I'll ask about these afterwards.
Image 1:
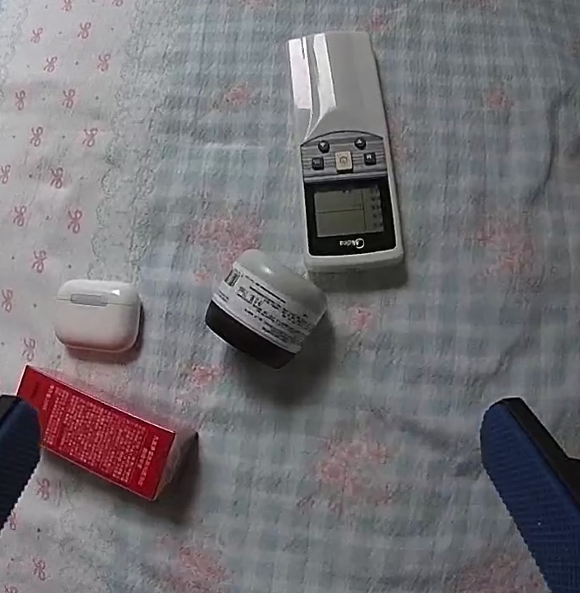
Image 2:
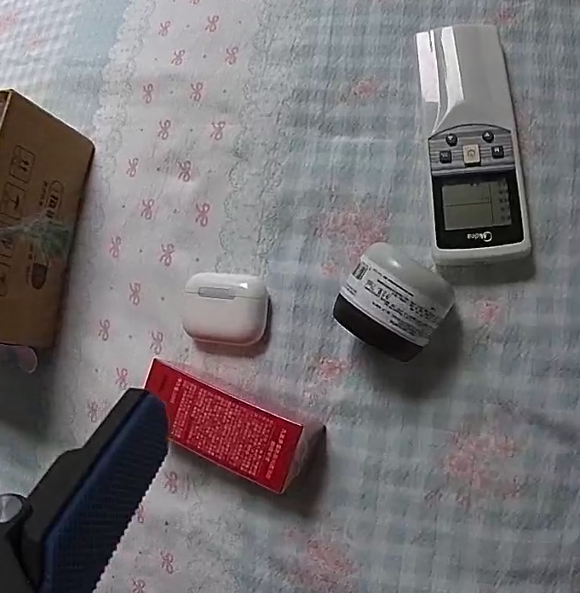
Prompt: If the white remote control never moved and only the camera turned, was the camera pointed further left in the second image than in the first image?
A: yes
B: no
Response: A: yes

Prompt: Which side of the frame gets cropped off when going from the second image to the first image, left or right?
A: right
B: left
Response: B: left

